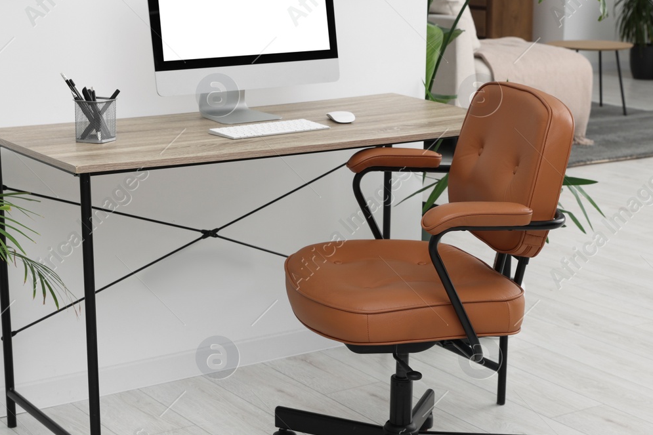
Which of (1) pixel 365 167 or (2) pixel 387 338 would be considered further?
(1) pixel 365 167

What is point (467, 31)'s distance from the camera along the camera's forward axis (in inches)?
235

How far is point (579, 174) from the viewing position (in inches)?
219

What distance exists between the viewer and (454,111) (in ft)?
9.74

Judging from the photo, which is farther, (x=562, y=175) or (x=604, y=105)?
(x=604, y=105)

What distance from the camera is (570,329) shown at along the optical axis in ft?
11.4

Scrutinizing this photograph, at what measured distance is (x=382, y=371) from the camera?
3.16 m

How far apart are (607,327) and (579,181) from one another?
26.9 inches

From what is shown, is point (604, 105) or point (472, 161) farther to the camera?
point (604, 105)

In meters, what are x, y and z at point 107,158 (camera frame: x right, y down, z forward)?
(-0.47, -0.13, 2.26)

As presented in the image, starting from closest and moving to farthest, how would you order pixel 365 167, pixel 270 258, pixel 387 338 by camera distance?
pixel 387 338 → pixel 365 167 → pixel 270 258

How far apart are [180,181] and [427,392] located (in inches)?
36.2

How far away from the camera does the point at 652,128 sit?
6.75m

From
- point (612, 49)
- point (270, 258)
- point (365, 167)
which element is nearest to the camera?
point (365, 167)

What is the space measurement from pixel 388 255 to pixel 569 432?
71 centimetres

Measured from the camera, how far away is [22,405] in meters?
2.69

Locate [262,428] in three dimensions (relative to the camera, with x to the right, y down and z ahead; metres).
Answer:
(-0.17, 0.55, 2.75)

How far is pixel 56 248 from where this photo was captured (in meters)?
2.81

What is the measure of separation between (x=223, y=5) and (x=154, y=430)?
3.66ft

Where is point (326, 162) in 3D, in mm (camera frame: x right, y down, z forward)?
(0, -169, 3231)

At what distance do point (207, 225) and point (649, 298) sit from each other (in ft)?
5.55

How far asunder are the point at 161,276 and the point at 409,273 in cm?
92

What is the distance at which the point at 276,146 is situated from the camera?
7.95 ft
